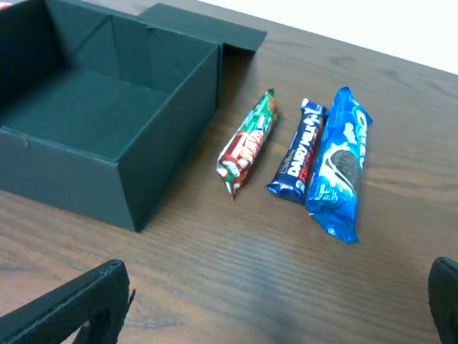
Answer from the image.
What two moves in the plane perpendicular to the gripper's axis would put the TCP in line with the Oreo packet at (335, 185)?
Right by 50 mm and down by 46 mm
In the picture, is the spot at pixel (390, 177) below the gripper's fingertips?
No
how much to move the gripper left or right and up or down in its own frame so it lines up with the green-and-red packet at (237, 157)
Left by 34 mm and down by 34 mm
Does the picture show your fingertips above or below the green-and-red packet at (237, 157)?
Below
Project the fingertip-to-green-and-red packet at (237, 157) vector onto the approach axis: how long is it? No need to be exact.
About 188 mm
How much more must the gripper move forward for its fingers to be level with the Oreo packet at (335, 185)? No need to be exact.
About 155 mm
